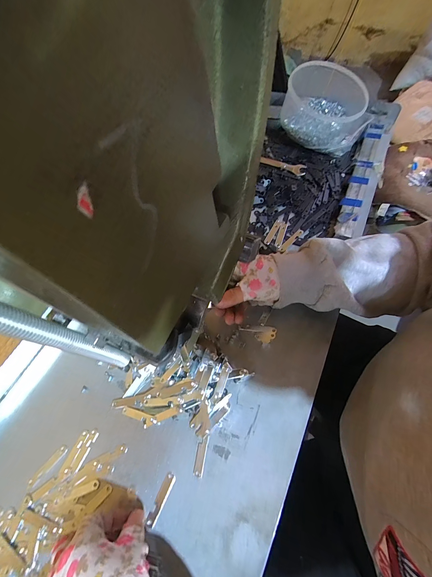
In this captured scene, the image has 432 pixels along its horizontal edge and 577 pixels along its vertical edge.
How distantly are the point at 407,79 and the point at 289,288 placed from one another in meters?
2.168

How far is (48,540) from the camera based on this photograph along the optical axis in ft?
0.931

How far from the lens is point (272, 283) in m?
0.306

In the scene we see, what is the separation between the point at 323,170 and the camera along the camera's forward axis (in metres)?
0.487

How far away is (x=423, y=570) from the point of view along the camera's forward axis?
0.633 feet

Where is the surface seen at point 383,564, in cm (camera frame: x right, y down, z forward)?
(15.4, 25.4, 23.3)

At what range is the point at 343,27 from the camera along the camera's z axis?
1800 millimetres

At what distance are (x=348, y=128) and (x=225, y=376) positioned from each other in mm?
520

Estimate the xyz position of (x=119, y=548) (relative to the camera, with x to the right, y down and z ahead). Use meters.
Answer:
(-0.084, 0.227, 0.222)

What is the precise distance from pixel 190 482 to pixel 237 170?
1.084 feet

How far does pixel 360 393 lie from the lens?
34.5cm

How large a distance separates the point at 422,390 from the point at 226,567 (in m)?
0.261

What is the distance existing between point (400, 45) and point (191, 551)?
9.856ft

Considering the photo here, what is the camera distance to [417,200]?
792 mm

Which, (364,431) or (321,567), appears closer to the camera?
(364,431)

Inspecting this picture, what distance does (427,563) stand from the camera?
19.0cm

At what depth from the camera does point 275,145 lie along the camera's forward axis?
1.750ft

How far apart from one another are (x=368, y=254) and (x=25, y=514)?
0.518 meters

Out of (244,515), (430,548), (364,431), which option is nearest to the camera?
(430,548)

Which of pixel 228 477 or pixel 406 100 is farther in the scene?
pixel 406 100

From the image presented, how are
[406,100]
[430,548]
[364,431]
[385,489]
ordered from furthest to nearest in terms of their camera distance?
1. [406,100]
2. [364,431]
3. [385,489]
4. [430,548]

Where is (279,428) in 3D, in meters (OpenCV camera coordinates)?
(0.078, 0.170, 0.310)

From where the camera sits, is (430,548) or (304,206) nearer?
(430,548)
